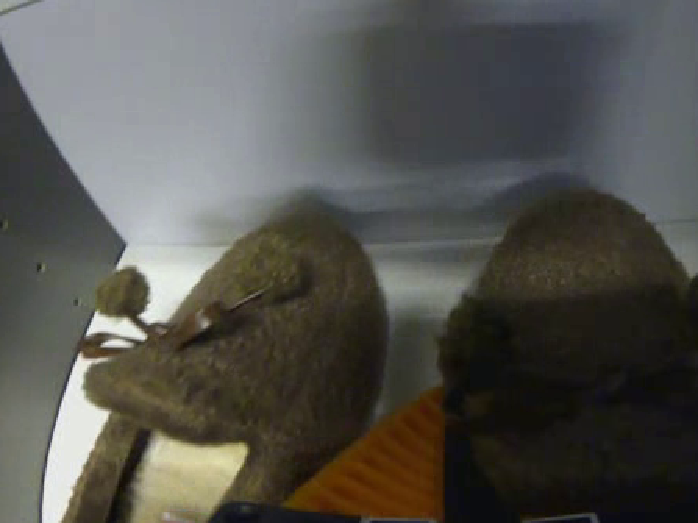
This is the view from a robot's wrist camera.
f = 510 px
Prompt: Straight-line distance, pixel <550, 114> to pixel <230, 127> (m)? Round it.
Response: 0.12

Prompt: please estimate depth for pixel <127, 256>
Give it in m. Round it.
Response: 0.28

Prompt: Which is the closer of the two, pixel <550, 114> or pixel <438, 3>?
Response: pixel <438, 3>

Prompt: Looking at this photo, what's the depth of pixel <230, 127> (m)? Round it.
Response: 0.19

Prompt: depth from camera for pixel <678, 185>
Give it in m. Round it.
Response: 0.19

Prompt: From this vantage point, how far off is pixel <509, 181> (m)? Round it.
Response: 0.20

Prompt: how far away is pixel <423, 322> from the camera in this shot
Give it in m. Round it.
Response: 0.21

